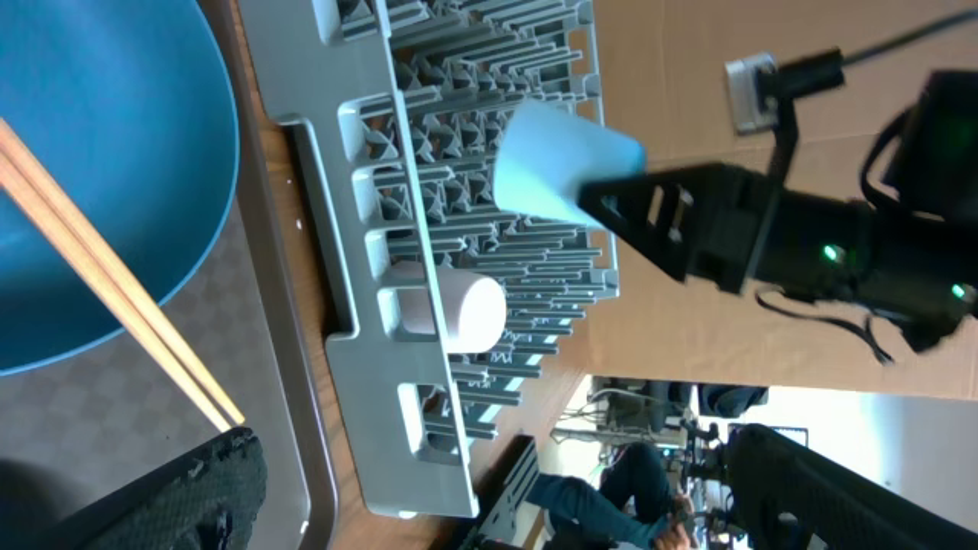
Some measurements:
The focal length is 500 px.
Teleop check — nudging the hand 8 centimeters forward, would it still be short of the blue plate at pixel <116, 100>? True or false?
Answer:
True
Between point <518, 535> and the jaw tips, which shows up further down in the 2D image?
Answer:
In the 2D image, point <518, 535> appears further down.
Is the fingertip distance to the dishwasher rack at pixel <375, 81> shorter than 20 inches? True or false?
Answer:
True
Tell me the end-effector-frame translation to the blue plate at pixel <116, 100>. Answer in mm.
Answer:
Go 179 millimeters to the left, 44 millimeters up and 177 millimeters forward.
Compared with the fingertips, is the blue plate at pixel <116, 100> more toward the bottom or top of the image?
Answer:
The blue plate at pixel <116, 100> is closer to the top edge than the fingertips.
